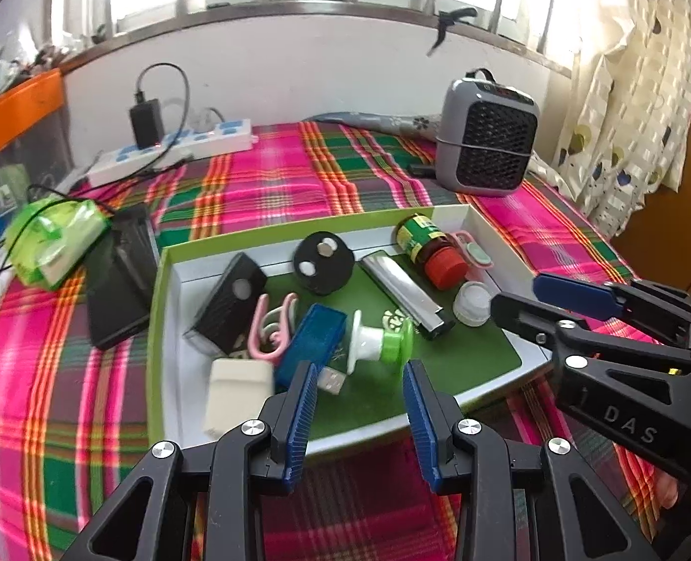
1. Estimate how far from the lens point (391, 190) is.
Looks like 29.7 centimeters.
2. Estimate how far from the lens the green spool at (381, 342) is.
Looks like 14.7 centimeters.
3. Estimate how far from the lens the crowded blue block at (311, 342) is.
Looks like 15.9 centimeters.
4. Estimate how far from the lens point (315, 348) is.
Looks like 15.7 centimeters.
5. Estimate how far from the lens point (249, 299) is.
Looks like 17.7 centimeters.
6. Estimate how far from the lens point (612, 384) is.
Looks like 5.9 centimeters.
